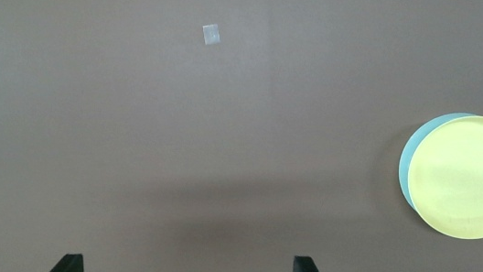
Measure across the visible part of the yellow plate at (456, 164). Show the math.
True span ≈ 18.4 cm
Opposite edges: (454, 120), (454, 236)
Span in the image = 236 - 120 = 116 px
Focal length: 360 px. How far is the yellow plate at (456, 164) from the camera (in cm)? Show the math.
Distance from the camera = focal length × true span / span in the image = 360 × 18.4 / 116 = 57.1 cm
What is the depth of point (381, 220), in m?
0.576
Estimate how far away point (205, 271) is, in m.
0.604
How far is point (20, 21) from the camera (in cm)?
58.3
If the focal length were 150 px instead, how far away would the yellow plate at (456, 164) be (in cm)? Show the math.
Distance from the camera = focal length × true span / span in the image = 150 × 18.4 / 116 = 23.8 cm
